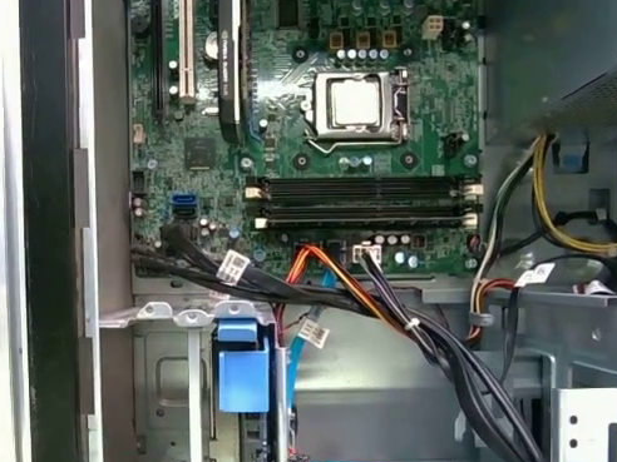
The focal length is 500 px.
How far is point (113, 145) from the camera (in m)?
0.306
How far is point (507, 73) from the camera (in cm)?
32.5
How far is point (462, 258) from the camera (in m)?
0.350
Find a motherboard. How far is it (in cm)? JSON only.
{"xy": [306, 115], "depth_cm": 34.5}
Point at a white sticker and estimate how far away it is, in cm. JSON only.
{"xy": [231, 269], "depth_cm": 28.1}
